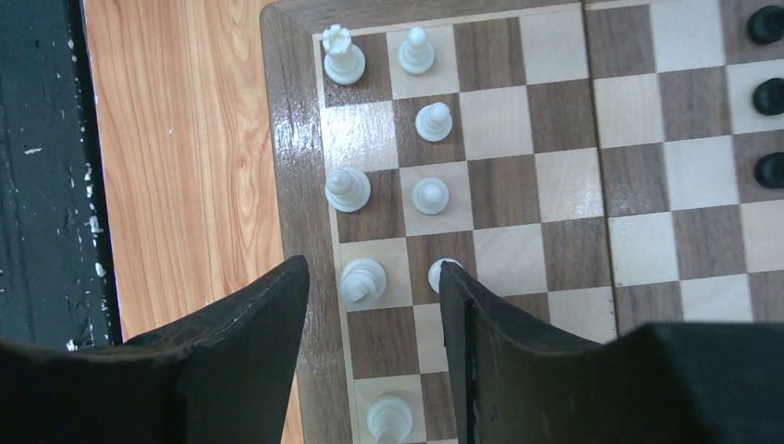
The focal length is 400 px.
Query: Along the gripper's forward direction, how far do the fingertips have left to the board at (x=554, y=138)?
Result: Approximately 5.8 centimetres.
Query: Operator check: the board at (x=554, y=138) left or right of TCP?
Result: Right.
